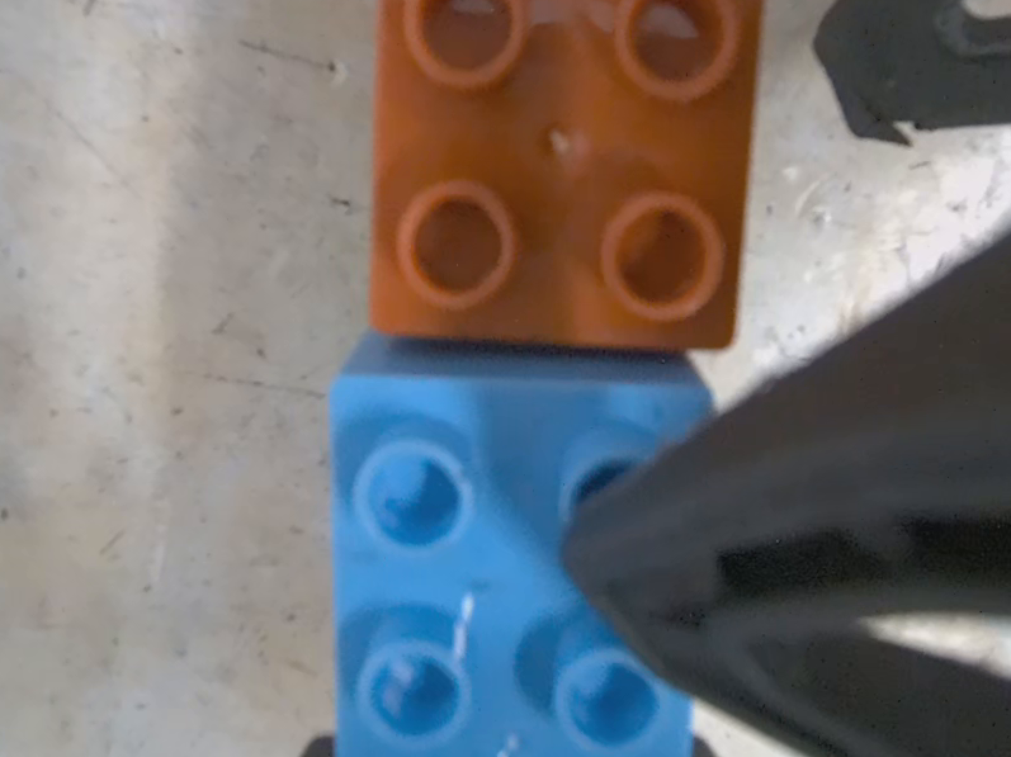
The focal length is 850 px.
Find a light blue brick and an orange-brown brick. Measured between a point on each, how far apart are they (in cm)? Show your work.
Light blue brick: pixel (514, 736), depth ~ 6.7 cm
Orange-brown brick: pixel (573, 108), depth ~ 6.3 cm
Difference in the image plane ~ 4.6 cm
Depth difference = 6.7 - 6.3 = 0.4 cm
Straight-line distance = sqrt(difference in the image plane**2 + depth difference**2) = sqrt(4.6**2 + 0.4**2) = 4.6 cm
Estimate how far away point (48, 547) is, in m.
0.129
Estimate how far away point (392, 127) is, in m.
0.064
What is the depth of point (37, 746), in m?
0.133
